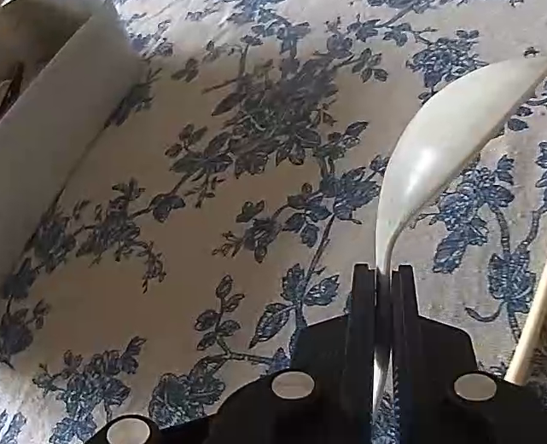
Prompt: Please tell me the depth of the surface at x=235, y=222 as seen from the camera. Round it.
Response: Around 0.22 m.

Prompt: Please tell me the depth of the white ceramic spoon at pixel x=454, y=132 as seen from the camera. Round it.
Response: Around 0.11 m.

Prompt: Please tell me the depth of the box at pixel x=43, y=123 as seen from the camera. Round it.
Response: Around 0.24 m.

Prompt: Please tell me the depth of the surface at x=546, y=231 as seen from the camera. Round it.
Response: Around 0.17 m.

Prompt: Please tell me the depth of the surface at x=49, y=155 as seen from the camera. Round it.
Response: Around 0.25 m.

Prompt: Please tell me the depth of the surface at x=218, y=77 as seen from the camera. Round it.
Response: Around 0.28 m.

